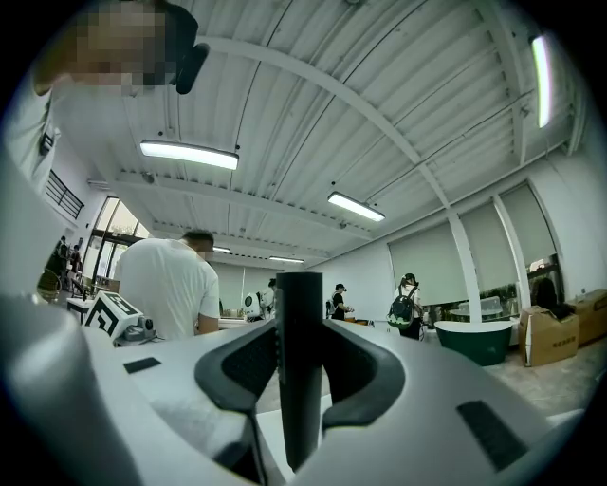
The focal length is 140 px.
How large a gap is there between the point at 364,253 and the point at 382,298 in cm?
128.3

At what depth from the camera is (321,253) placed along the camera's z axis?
4.68 meters

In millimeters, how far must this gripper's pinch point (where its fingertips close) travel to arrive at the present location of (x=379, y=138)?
1912

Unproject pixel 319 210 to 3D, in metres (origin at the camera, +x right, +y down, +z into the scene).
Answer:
(0.281, -0.714, 2.618)

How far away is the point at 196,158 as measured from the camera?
1.11 metres

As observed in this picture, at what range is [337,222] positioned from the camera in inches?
114.31

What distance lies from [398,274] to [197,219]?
15.414 ft

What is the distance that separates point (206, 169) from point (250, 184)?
66.6 centimetres

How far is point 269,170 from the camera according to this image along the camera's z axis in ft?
5.65

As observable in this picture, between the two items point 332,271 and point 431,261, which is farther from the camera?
point 332,271

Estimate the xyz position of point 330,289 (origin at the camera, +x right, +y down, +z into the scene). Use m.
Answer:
(0.895, 1.376, 4.717)

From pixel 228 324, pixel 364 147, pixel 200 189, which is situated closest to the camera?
pixel 364 147

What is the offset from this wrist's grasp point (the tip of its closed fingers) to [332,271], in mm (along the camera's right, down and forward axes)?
(969, 715, 4681)

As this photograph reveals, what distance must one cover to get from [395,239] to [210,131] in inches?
151.70

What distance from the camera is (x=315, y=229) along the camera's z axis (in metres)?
3.34

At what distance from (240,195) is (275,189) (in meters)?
0.57

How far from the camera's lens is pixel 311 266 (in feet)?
17.33

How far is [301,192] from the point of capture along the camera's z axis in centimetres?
216.1

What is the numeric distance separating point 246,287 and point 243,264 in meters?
0.77

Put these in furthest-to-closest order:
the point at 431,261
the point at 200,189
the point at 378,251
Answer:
1. the point at 378,251
2. the point at 431,261
3. the point at 200,189

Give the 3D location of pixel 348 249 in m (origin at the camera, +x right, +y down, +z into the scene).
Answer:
(1.297, 0.022, 4.078)

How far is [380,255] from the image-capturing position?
10.986ft

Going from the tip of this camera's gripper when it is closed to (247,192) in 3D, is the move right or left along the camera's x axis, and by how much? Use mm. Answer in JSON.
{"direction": "left", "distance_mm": 898}

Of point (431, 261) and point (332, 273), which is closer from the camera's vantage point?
point (431, 261)

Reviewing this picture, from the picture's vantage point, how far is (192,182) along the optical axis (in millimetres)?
1701

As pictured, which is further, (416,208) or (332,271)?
(332,271)

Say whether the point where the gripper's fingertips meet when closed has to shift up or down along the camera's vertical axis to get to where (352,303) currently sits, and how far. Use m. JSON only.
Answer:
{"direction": "down", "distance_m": 1.515}
